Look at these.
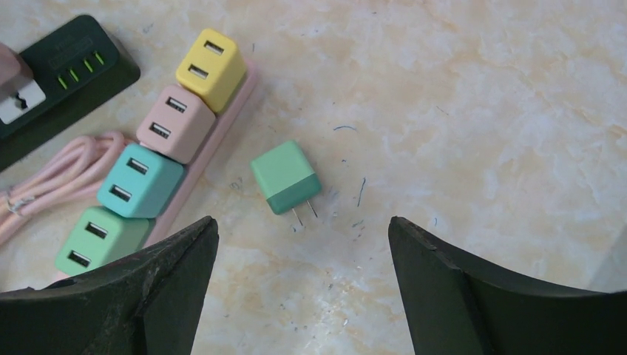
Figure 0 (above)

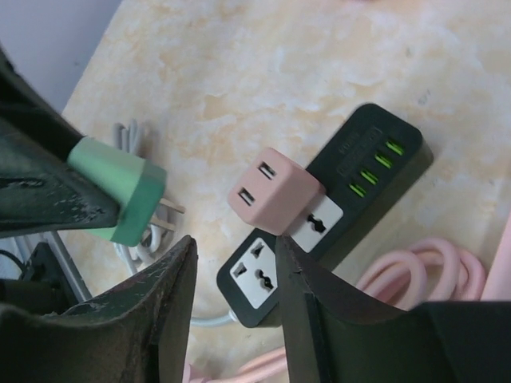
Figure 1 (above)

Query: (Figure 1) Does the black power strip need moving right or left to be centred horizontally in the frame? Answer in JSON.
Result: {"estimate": "left"}
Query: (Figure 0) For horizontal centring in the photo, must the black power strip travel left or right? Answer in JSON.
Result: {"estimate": "right"}
